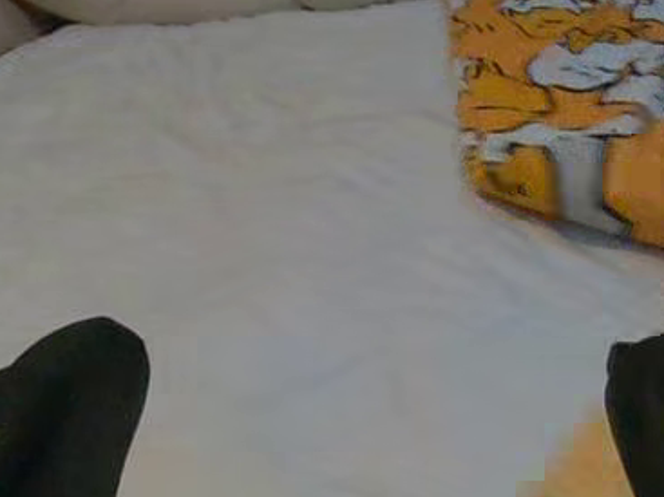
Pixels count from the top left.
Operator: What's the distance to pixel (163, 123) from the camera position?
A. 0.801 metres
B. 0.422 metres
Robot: A
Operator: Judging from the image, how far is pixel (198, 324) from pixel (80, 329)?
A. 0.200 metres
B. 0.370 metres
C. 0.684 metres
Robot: B
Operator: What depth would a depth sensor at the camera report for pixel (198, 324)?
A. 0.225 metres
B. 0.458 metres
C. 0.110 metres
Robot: B
